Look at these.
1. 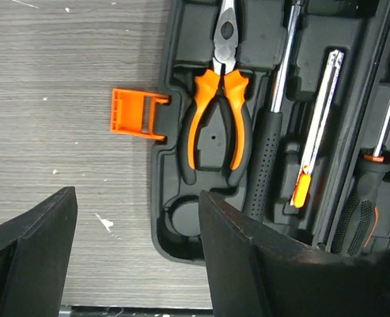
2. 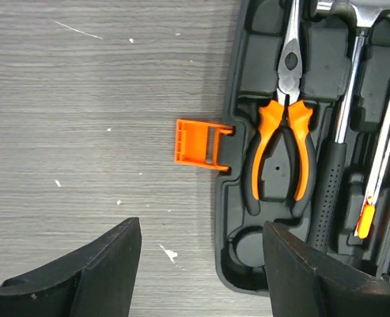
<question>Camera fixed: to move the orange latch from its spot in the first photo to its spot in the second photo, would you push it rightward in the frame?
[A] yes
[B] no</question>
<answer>[A]</answer>
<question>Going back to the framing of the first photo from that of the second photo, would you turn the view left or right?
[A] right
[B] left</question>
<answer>[A]</answer>
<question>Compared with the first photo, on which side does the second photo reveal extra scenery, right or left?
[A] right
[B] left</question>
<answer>[B]</answer>
